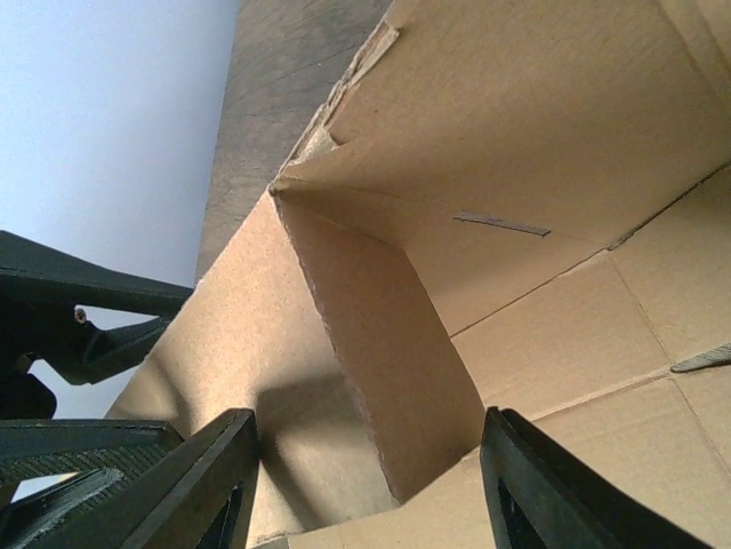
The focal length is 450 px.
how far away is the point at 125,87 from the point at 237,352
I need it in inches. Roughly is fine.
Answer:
Around 24 in
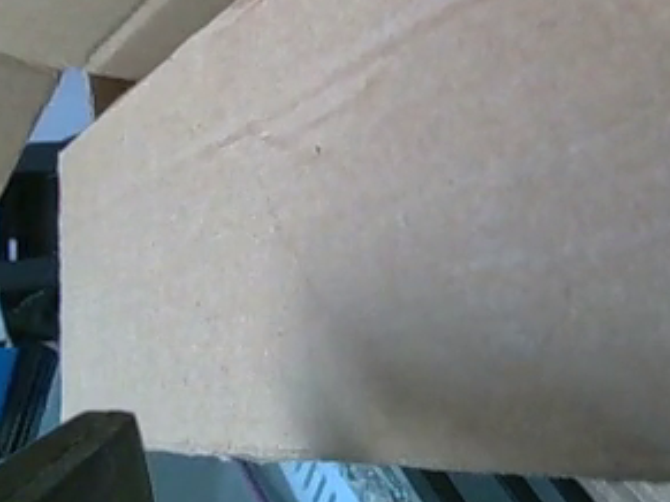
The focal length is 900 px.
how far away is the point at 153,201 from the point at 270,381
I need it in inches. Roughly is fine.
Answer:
Around 2 in
